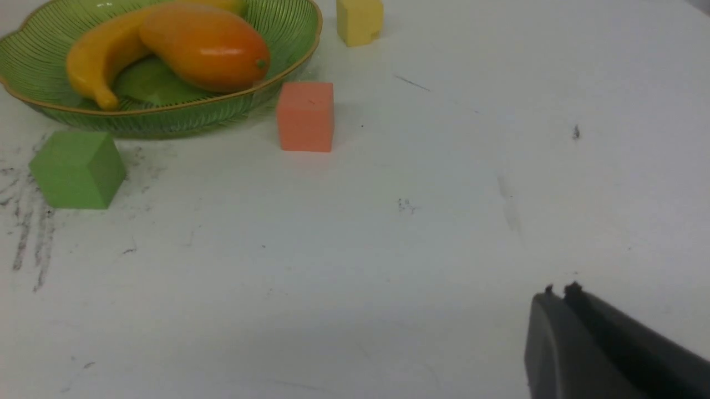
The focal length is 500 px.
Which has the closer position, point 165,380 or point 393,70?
point 165,380

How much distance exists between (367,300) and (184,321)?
9.4 centimetres

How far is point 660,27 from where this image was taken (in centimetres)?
51.1

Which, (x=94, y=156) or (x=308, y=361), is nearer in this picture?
(x=308, y=361)

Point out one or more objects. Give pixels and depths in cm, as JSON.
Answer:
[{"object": "mango", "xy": [205, 50], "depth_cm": 37.0}]

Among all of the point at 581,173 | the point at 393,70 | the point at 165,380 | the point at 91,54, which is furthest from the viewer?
the point at 393,70

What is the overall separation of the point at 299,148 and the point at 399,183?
0.254ft

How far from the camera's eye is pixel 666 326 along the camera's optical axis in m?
0.259

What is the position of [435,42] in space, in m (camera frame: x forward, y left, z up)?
(0.485, -0.067, 0.160)

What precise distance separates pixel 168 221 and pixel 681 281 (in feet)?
0.976

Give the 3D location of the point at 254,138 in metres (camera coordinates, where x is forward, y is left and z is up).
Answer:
(0.371, 0.082, 0.052)

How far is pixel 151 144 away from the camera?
1.195 feet

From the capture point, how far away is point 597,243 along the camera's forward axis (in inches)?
11.76

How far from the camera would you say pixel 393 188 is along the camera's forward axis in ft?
1.089

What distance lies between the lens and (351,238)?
0.300m

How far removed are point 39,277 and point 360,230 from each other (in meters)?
0.179

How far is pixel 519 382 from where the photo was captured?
0.235 metres

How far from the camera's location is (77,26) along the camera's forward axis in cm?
44.8
